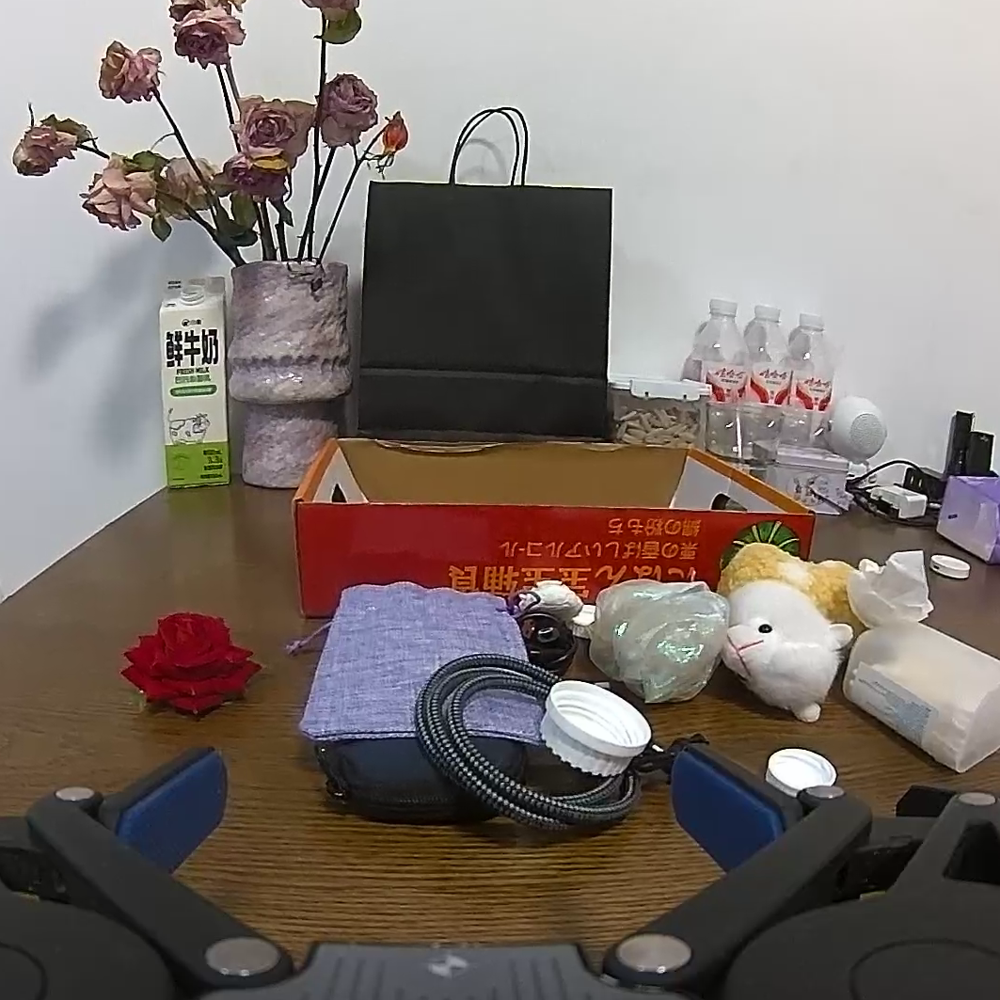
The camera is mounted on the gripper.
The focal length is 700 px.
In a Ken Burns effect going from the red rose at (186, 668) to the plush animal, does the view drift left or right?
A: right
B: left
A: right
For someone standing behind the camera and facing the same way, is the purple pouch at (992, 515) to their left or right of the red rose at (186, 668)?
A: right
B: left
A: right
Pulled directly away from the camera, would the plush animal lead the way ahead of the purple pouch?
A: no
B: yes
A: no
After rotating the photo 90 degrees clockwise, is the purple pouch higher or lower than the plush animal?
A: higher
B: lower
B: lower
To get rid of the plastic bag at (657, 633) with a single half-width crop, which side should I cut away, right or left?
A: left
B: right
B: right
